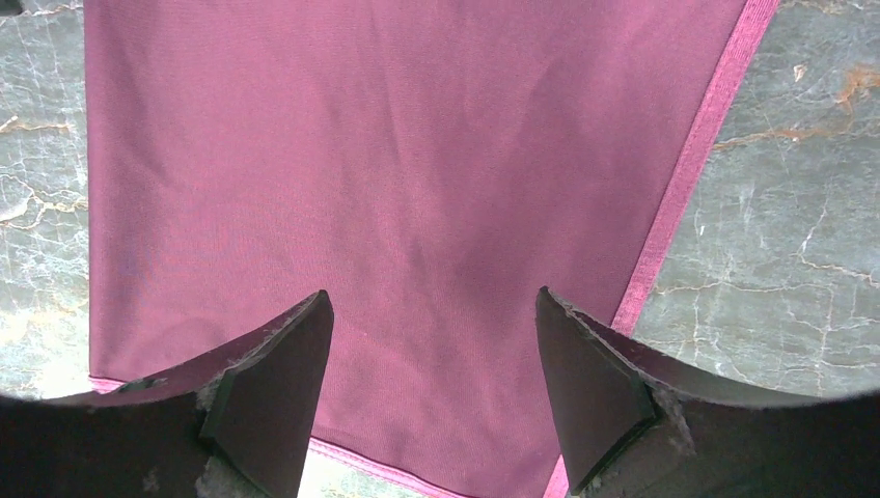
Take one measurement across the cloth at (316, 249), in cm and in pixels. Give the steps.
Real size ≈ 26.7 cm
Endpoints: (90, 249), (665, 249)
Size in pixels = 665 - 90 = 575 px
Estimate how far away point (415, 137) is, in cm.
18.0
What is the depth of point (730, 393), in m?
0.068
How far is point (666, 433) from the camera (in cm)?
6.5
